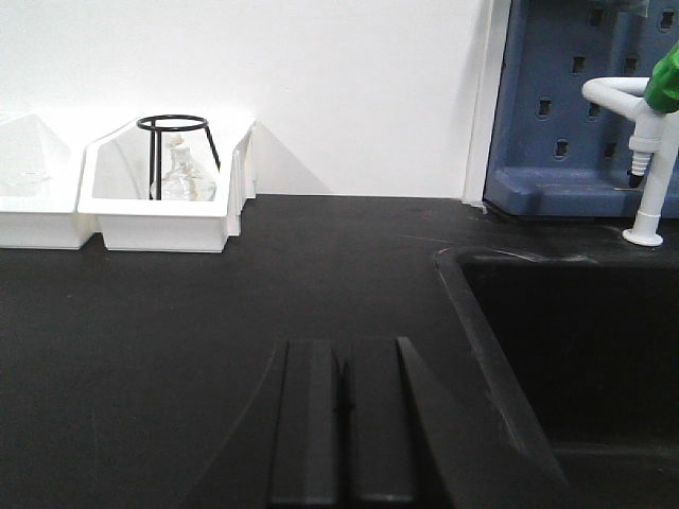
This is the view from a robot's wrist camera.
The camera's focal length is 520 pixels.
Farther one, the surface at 572,142 or the surface at 280,243?
The surface at 572,142
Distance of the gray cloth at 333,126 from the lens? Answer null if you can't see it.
null
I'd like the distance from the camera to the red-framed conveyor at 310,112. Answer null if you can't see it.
null
Locate the black sink and estimate the distance from the camera (centimetres). Answer null if you can't see it.
573,350, 63 centimeters
